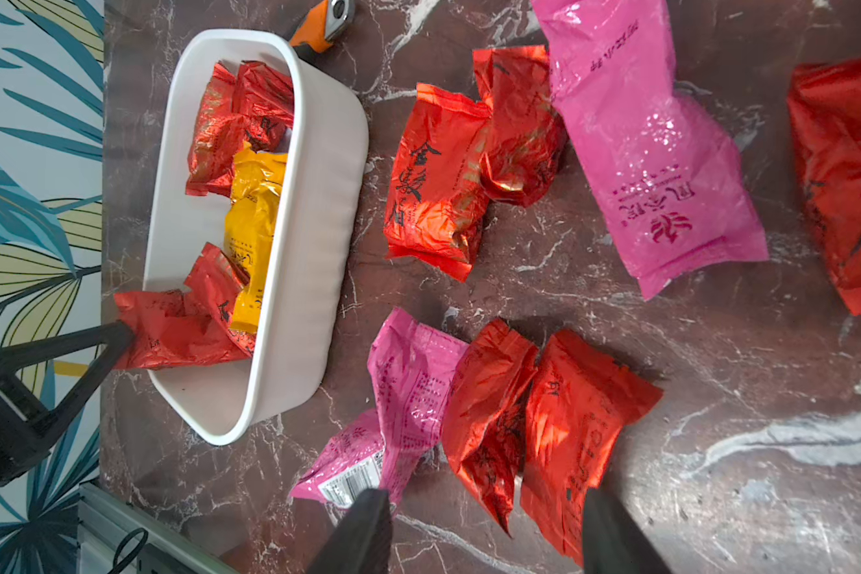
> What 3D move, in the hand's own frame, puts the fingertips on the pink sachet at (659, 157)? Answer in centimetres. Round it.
right: 6; up: 5; forward: 10
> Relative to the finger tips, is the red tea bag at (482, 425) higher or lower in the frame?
higher
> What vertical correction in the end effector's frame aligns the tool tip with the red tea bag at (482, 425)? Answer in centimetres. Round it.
down: 6
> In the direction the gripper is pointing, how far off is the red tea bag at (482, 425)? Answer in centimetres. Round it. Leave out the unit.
8
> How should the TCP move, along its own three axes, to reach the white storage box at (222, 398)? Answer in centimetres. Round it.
left: 20; down: 14; forward: 19
